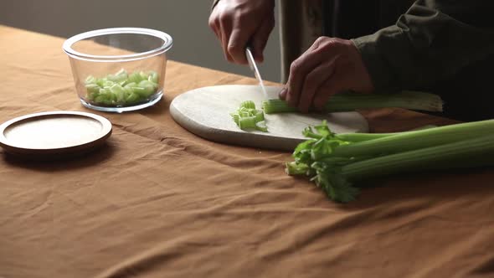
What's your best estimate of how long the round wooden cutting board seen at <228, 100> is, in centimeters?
28.4cm

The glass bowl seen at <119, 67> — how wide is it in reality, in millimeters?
142mm

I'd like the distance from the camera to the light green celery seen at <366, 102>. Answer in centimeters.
148.9cm

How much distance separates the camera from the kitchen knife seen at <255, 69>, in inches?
61.2in

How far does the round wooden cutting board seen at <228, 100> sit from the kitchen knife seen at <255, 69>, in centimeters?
6.4cm

